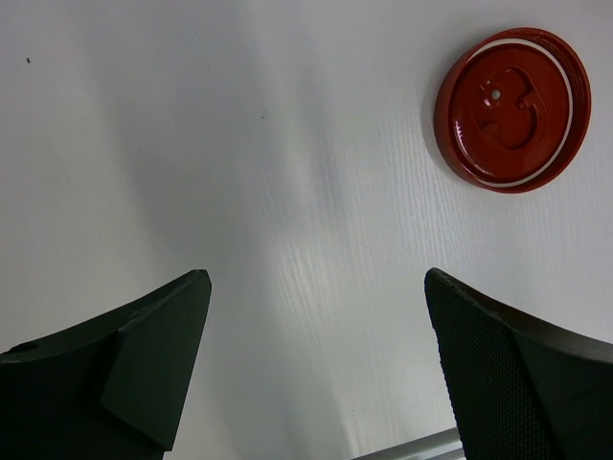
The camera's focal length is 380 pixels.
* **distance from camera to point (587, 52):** 28.5 cm.
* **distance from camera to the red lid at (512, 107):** 28.3 cm.
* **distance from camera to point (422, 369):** 32.1 cm.
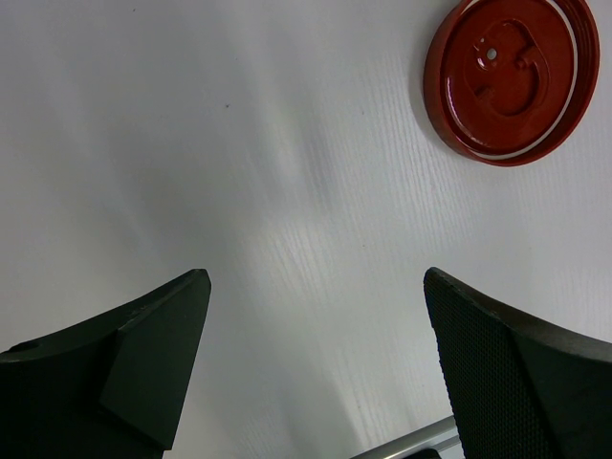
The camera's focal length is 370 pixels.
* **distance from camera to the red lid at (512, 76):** 24.9 cm.
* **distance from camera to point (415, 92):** 24.3 cm.
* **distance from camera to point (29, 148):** 21.1 cm.
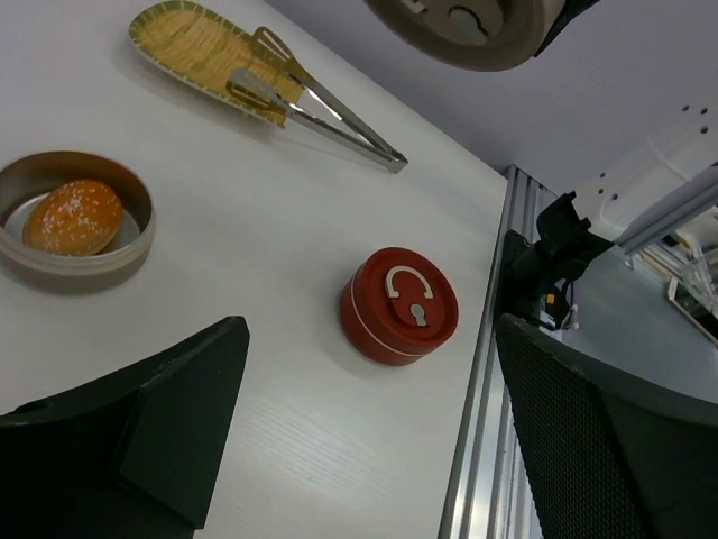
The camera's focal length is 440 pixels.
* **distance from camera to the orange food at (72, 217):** 33.0 cm.
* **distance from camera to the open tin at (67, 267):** 31.4 cm.
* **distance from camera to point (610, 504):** 7.6 cm.
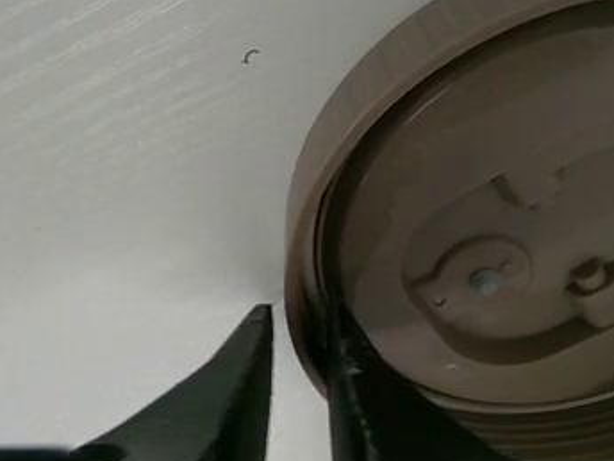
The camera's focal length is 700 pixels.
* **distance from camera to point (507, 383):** 15.0 cm.
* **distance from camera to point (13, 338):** 15.6 cm.
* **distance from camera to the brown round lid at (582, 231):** 13.3 cm.
